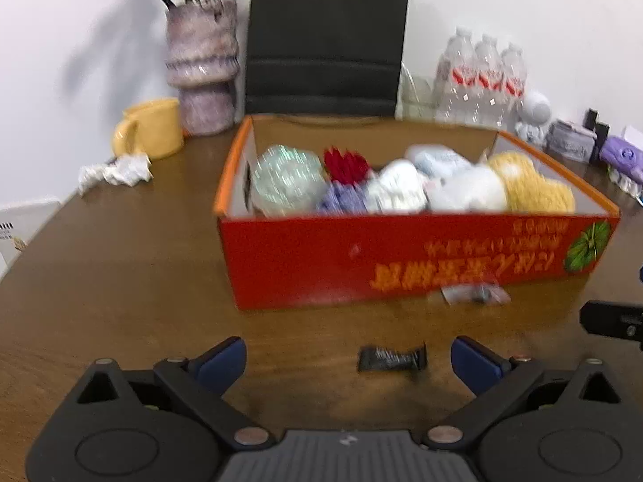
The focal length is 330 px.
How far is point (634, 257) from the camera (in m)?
0.310
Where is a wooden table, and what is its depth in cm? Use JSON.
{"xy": [130, 271], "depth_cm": 22.6}
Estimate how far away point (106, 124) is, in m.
0.543
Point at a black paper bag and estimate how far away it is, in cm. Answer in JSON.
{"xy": [326, 37], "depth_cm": 43.9}
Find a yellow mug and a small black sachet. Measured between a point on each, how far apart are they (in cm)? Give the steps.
Yellow mug: pixel (151, 127), depth ≈ 39.1 cm
Small black sachet: pixel (393, 357), depth ≈ 18.0 cm
Gap across the image ≈ 39.7 cm
Depth gap = 39.1 − 18.0 = 21.1 cm
Distance = √(gap across the image² + depth gap²) = √(39.7² + 21.1²) = 45.0 cm
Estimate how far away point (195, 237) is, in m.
0.268
